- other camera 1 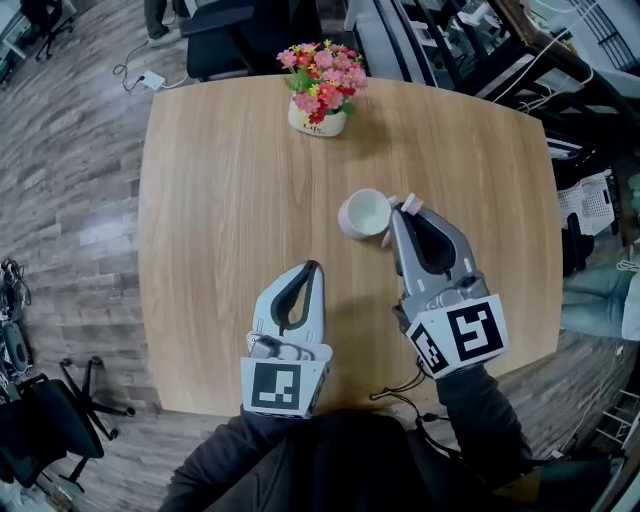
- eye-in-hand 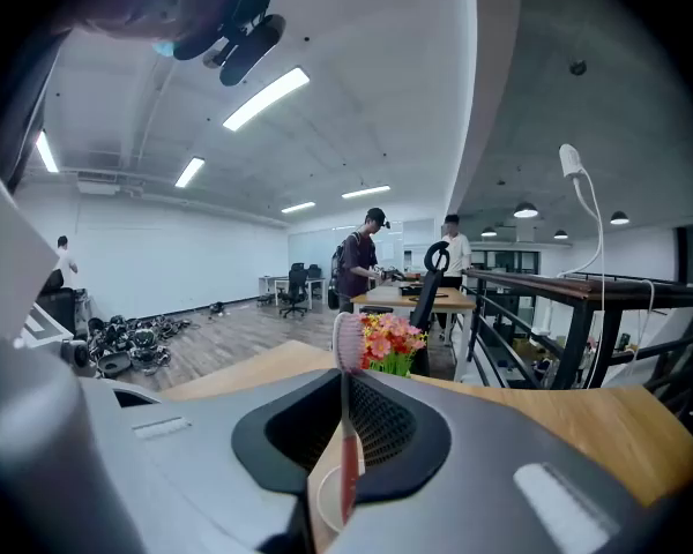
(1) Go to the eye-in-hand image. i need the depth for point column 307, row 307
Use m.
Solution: 4.43
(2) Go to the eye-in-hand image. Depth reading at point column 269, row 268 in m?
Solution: 5.81
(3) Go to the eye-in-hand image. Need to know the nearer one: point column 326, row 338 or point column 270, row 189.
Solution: point column 326, row 338
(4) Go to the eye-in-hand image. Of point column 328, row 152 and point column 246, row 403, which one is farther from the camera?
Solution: point column 328, row 152
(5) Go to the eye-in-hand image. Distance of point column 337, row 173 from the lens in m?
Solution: 4.35
